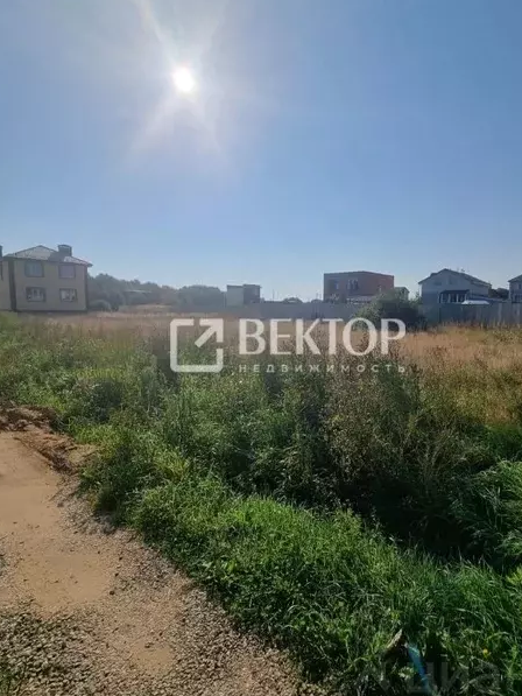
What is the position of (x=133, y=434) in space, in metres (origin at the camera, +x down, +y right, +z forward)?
(0.96, -1.39, 4.56)

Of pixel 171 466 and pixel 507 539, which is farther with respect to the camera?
pixel 171 466

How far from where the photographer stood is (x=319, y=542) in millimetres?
2660

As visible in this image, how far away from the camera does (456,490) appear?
3422 mm

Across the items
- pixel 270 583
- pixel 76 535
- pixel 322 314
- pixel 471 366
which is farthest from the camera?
pixel 322 314

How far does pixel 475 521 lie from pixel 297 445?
1648mm

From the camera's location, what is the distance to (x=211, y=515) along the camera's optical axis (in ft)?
10.5

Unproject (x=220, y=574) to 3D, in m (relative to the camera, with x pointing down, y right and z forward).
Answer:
(1.45, -0.25, 2.61)

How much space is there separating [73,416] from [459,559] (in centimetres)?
520

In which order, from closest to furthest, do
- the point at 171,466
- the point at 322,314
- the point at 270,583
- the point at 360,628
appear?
1. the point at 360,628
2. the point at 270,583
3. the point at 171,466
4. the point at 322,314

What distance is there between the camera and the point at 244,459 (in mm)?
4255

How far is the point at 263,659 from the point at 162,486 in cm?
190

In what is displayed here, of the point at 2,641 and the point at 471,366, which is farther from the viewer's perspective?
the point at 471,366

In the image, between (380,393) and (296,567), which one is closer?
(296,567)

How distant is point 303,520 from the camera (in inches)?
120

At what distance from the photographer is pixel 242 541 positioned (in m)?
2.83

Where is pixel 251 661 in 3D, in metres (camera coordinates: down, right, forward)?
(1.57, -0.04, 2.04)

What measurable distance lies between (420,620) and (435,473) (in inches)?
62.3

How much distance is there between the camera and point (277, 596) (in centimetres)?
237

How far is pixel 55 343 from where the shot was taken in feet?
34.9

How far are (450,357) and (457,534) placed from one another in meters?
5.28

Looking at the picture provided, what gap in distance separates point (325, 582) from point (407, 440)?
1700 millimetres

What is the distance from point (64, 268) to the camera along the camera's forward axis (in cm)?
3132
